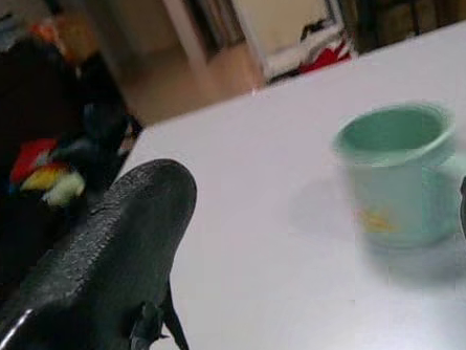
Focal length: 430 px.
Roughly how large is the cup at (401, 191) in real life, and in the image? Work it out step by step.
Real span ≈ 10.8 cm
Edge pixels: (389, 106), (409, 247)
Apparent span = √((409 − 389)² + (247 − 106)²) = 142 px
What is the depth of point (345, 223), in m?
0.370
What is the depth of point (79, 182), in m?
1.117
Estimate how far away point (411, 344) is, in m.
0.258
